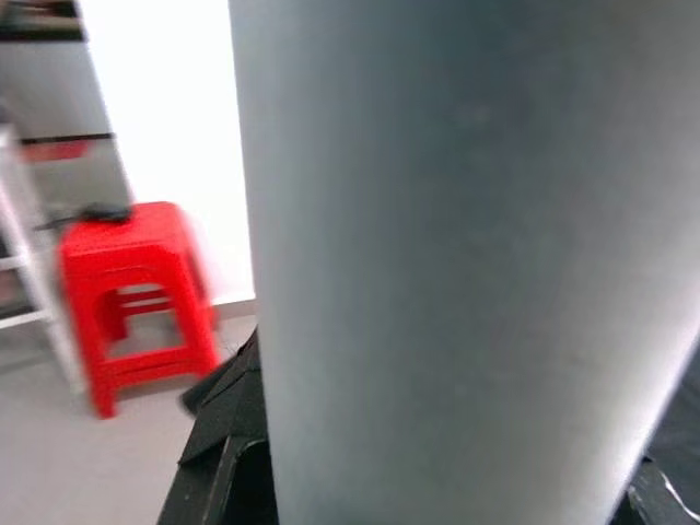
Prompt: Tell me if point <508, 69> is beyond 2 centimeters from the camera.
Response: Yes

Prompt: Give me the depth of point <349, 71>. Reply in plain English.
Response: The estimated depth of point <349, 71> from the camera is 5 centimeters.

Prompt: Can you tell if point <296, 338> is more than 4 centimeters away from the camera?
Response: Yes

